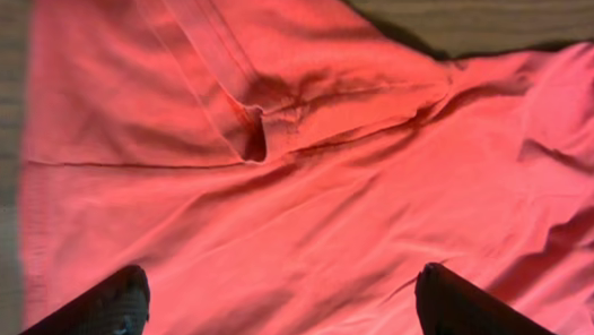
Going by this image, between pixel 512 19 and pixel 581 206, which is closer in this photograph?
pixel 512 19

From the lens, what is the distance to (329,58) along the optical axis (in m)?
0.190

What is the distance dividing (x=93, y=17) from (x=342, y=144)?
140mm

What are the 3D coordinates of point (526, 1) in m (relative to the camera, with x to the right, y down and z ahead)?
(0.145, -0.105, 0.231)

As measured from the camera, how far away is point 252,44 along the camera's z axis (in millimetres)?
173

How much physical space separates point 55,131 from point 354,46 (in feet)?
0.488

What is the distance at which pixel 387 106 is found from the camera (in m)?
0.212

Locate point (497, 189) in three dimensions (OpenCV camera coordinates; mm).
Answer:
(153, 17, 286)

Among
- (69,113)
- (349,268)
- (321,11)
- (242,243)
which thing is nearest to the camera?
(69,113)

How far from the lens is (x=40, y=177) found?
16.2cm

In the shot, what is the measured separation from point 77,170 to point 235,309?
0.123 meters

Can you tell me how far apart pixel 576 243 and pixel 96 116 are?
0.386 meters

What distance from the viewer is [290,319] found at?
24.9 cm

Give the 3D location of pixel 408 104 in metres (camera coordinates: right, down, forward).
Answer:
(0.066, -0.037, 0.218)

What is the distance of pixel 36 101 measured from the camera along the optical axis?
150 mm

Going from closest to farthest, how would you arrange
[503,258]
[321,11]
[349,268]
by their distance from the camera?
1. [321,11]
2. [349,268]
3. [503,258]

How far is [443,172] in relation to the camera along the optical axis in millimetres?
257

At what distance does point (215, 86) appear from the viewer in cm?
17.5

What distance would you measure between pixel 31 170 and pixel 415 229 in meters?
0.234

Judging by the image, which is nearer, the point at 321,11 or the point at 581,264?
the point at 321,11

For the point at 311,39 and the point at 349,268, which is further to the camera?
the point at 349,268

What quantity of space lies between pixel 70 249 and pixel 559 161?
346 mm

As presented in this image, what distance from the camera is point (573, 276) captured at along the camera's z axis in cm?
35.9
